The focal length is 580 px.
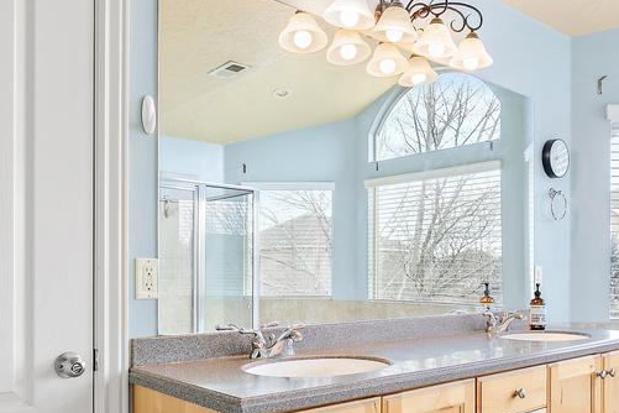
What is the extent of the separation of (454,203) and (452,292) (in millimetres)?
394

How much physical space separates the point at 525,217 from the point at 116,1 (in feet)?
6.85

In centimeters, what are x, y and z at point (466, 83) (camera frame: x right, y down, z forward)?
(72, -54, 269)

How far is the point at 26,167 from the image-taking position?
1.53 m

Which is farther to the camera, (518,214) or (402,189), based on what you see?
(518,214)

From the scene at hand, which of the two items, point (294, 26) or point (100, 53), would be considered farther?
point (294, 26)

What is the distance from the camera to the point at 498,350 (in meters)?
1.92

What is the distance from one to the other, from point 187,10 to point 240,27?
0.64ft

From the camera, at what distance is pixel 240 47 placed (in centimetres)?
198

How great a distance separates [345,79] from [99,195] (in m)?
1.05

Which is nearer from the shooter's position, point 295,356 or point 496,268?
point 295,356

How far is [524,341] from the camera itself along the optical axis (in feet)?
7.24

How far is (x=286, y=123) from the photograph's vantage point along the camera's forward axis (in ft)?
6.84

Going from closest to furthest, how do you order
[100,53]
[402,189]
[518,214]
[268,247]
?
1. [100,53]
2. [268,247]
3. [402,189]
4. [518,214]

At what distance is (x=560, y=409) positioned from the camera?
192 cm

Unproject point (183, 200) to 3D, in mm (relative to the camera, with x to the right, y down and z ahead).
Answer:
(-367, -6, 1780)

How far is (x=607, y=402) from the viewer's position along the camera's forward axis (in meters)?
2.14

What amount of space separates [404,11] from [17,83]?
52.0 inches

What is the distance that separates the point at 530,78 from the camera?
306 cm

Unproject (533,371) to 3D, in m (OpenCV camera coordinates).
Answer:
(0.75, 0.55, 1.83)

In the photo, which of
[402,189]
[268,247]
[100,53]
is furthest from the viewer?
[402,189]

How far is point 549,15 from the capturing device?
311cm

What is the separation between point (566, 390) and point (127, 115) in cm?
170
